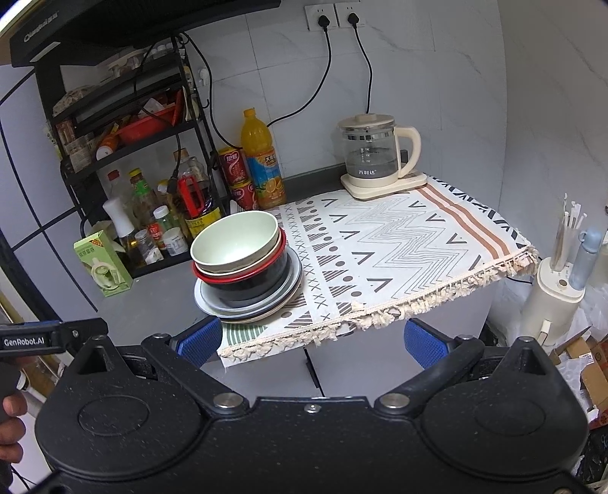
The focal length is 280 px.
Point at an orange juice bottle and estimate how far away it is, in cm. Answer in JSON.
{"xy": [256, 139], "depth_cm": 66.0}
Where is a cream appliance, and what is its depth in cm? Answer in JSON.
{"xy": [376, 172], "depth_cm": 67.9}
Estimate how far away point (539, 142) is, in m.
0.765
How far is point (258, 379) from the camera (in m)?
0.512
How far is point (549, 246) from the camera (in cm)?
87.0
